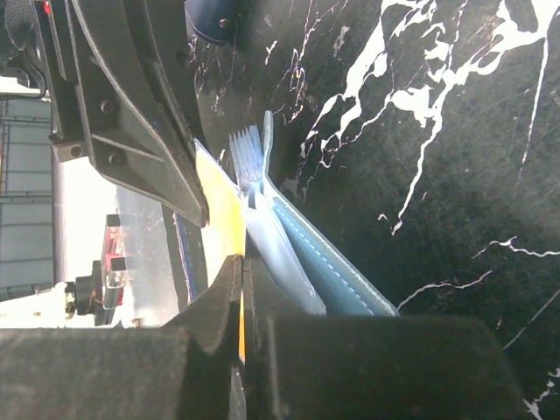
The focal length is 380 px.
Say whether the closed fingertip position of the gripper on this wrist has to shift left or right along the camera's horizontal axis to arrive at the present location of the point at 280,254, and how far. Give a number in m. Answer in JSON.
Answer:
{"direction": "right", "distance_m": 0.020}

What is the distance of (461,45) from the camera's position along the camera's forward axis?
0.120 m

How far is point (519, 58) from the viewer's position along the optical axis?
10.6 centimetres

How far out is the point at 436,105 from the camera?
0.420 ft

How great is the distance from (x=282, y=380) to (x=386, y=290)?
126 millimetres

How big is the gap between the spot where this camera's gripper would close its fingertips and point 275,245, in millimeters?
19

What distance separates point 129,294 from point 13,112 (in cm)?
241.3

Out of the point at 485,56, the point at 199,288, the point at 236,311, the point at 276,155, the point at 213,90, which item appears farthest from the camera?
the point at 199,288

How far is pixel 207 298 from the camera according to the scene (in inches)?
3.71

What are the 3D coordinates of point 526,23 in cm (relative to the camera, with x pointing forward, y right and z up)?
(10.4, 6.4, 4.9)

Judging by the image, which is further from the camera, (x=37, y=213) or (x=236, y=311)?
(x=37, y=213)

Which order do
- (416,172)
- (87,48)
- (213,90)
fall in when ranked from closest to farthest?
(416,172) < (87,48) < (213,90)

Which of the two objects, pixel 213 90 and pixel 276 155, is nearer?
pixel 276 155

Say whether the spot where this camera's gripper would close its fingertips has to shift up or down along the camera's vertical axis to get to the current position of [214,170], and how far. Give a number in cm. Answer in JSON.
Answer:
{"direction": "up", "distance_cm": 3.7}

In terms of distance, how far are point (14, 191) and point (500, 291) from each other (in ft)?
8.812

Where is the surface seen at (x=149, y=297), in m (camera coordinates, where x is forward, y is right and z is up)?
(0.557, -0.199, -0.132)

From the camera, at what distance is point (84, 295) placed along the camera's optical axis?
0.980 meters

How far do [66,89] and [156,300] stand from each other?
0.379 m

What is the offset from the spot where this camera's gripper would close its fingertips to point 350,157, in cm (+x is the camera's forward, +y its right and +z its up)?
(1.7, 5.0, 4.2)

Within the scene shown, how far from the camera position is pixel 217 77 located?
0.292 metres

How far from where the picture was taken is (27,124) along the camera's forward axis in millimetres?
2438

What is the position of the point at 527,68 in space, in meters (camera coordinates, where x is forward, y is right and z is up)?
(0.105, 0.065, 0.037)

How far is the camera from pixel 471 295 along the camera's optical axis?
12.0 centimetres

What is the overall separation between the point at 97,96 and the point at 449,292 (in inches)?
6.99

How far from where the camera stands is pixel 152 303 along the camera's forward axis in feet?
1.774

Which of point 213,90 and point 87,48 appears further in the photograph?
point 213,90

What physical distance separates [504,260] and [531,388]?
0.113ft
